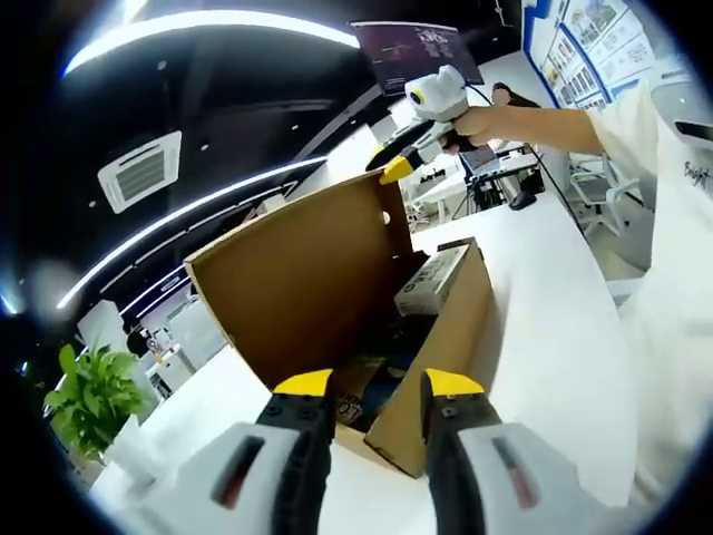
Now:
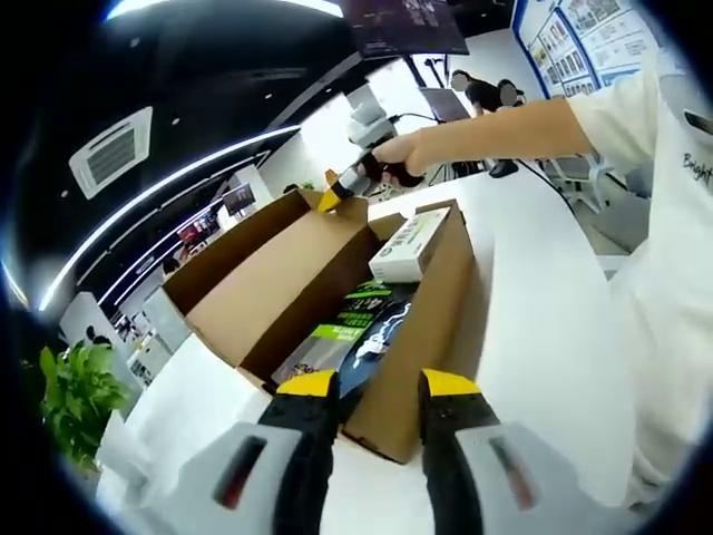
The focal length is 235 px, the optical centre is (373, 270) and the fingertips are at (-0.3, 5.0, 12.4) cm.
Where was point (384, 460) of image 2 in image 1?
[399, 473]
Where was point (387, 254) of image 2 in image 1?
[410, 290]
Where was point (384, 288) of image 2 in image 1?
[407, 321]
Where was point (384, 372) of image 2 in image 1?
[402, 392]
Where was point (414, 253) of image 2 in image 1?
[435, 289]
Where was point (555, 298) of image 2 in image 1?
[565, 326]
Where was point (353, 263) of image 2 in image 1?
[380, 295]
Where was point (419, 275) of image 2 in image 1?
[438, 309]
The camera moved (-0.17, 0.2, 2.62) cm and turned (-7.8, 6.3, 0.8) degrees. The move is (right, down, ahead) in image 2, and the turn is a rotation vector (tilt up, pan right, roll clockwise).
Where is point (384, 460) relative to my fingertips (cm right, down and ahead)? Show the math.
In image 1: (399, 473)
Lens distortion: too large to triangulate
Estimated depth ≈ 14.7 cm
Right of the camera ≈ 0.9 cm
Down from the camera ≈ 15.8 cm
Offset = (right, down, depth) - fingertips = (0.9, 15.8, 14.7) - (-0.3, 5.0, 12.4) = (1.2, 10.8, 2.3) cm
Would the fingertips close on that exact spot? no
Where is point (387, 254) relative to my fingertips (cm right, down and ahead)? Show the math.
In image 1: (410, 290)
Lens distortion: small
Corrected for the turn = (410, 290) rotated by (7.8, -6.3, -0.8) degrees = (384, 258)
Parallax in y = 258 - 254 = 4 px, too small to triangulate
Estimated depth ≈ 25.1 cm
Right of the camera = (x - centre x) × depth / focal length = (387 - 373) × 25.1 / 235 = 1.5 cm
Down from the camera = (y - centre y) × depth / focal length = (254 - 270) × 25.1 / 235 = -1.7 cm
Offset = (right, down, depth) - fingertips = (1.5, -1.7, 25.1) - (-0.3, 5.0, 12.4) = (1.8, -6.7, 12.7) cm
Would the fingertips close on that exact spot? no
